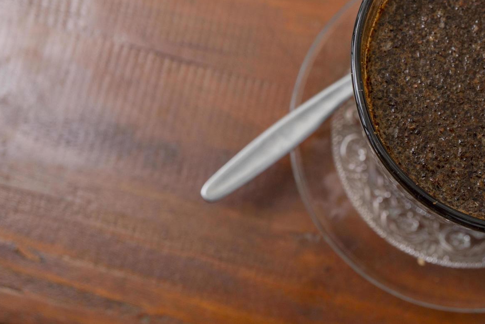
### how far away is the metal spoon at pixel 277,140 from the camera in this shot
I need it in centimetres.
The depth is 28.5 centimetres.

